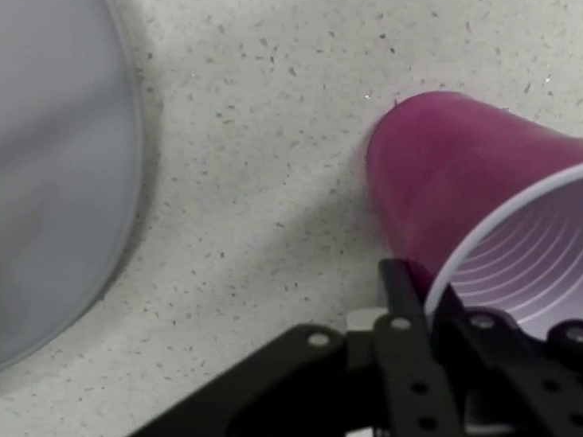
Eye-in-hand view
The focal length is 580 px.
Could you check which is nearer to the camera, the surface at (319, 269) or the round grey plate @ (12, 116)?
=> round grey plate @ (12, 116)
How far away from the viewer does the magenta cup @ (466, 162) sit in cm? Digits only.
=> 15.5
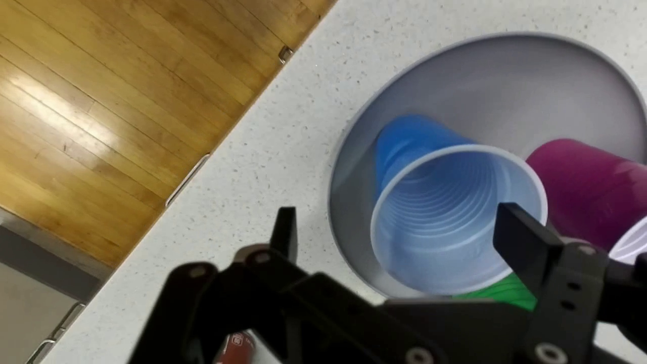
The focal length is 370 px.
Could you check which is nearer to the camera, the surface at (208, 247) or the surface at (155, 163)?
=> surface at (208, 247)
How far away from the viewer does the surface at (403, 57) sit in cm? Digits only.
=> 27.2
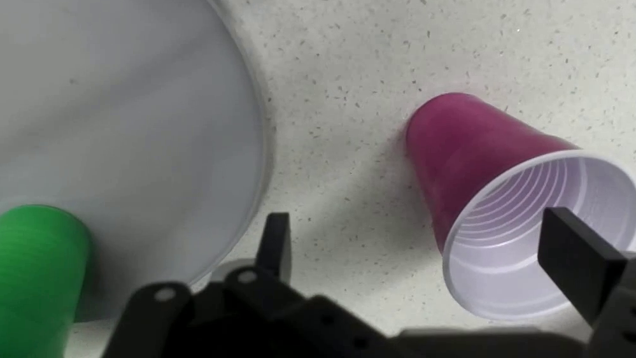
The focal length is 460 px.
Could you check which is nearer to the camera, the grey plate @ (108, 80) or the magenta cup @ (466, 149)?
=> magenta cup
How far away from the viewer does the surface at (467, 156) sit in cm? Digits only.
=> 21.1
